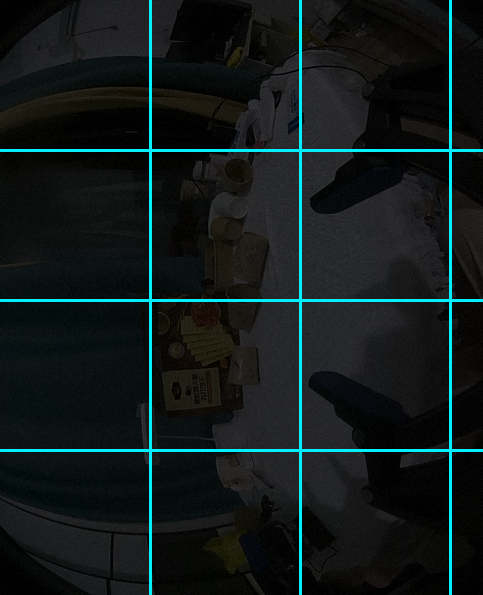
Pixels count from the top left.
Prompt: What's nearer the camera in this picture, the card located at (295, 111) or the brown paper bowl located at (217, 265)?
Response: card

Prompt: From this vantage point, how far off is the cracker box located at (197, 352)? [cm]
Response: 56.6

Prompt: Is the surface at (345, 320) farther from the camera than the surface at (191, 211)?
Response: no

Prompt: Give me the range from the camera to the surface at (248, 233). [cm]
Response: 43.9

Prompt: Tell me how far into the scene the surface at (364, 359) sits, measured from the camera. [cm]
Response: 23.7

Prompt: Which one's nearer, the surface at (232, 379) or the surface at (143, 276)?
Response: surface at (232, 379)

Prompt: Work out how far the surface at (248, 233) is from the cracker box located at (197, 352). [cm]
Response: 32.6

